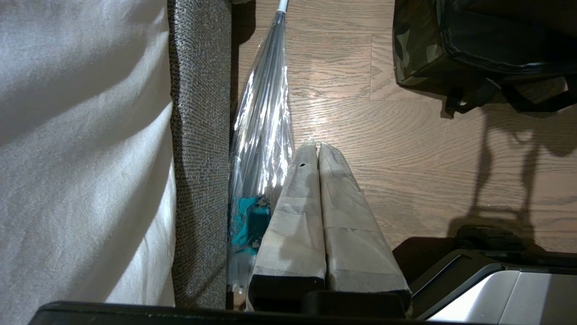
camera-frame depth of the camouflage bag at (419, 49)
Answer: About 49.2 centimetres
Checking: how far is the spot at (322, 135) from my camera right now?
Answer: About 59.5 centimetres
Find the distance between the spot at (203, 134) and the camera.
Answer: About 34.0 centimetres
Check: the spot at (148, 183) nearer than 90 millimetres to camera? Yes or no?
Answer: No
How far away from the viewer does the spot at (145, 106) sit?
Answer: About 21.8 centimetres
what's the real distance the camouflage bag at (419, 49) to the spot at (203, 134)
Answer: About 38.8 centimetres
